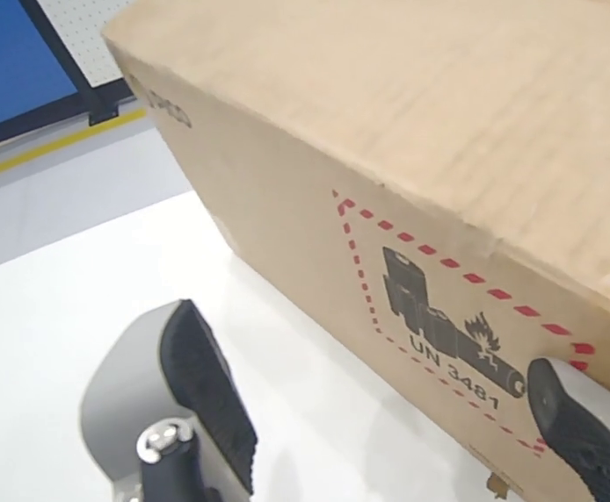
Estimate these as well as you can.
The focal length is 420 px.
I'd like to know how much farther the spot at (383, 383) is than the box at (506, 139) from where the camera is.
~15.2 cm
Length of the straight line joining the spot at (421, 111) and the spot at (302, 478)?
~20.1 cm
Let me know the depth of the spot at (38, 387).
~32.7 cm
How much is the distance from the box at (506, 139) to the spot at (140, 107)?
~238.3 cm
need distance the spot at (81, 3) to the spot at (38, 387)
~211.5 cm
